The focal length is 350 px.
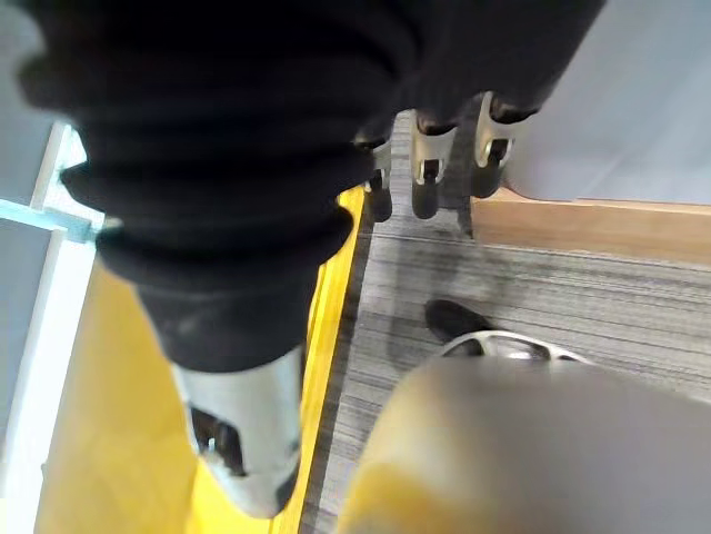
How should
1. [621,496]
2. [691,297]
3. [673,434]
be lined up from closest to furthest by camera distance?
1. [621,496]
2. [673,434]
3. [691,297]

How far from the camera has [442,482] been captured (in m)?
0.095

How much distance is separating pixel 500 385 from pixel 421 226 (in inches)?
20.03

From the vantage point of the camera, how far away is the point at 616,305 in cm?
52.4

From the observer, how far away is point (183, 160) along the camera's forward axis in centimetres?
5.2

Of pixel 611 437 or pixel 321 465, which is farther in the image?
pixel 321 465

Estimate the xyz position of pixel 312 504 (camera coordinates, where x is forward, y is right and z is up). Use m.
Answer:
(0.625, -0.047, -0.391)

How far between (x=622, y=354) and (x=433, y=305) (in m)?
0.275

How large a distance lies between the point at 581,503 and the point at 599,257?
22.52 inches

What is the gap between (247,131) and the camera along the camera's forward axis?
52 millimetres

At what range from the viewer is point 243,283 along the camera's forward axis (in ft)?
0.202

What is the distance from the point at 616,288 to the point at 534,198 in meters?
0.264

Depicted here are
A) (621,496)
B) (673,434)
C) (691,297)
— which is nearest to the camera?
(621,496)

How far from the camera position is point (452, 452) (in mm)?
100

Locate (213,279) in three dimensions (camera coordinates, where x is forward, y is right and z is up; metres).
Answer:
(0.060, -0.022, 0.001)

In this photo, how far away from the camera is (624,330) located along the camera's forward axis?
0.518 metres

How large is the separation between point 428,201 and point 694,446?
15.9cm

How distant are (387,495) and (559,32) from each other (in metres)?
0.125

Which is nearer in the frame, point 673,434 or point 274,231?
point 274,231

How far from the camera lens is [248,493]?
0.090 meters

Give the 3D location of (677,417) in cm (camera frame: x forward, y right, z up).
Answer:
(14.0, 13.6, -5.4)

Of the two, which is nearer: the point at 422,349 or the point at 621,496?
the point at 621,496

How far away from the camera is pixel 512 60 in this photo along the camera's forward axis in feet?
0.285
